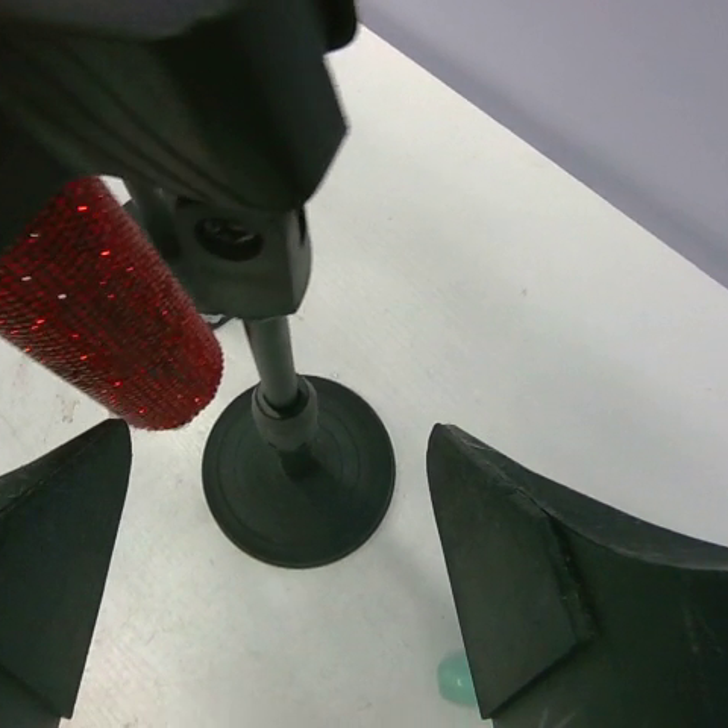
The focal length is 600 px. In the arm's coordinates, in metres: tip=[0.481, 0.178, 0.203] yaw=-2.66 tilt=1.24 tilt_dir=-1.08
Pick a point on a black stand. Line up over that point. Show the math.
Black stand: pixel (298, 466)
Where the gripper would land: (299, 520)
Gap right in the picture ≈ 0.000 m
Gap up in the picture ≈ 0.026 m
Picture right, in the arm's axes = (cos(yaw), sin(yaw)) = (cos(-2.66), sin(-2.66)) = (-0.886, -0.463)
Picture up, in the arm's axes = (-sin(yaw), cos(yaw)) = (0.463, -0.886)
Move = gap right × picture right + gap up × picture up = 0.000 × (-0.886, -0.463) + 0.026 × (0.463, -0.886) = (0.012, -0.023) m
Target = tip + move = (0.481, 0.178) + (0.012, -0.023) = (0.493, 0.155) m
Length of the move = √(0.012² + (-0.023)²) = 0.026 m
Lined up before the move (within 0.02 m)? 0.026 ≥ 0.02, so no
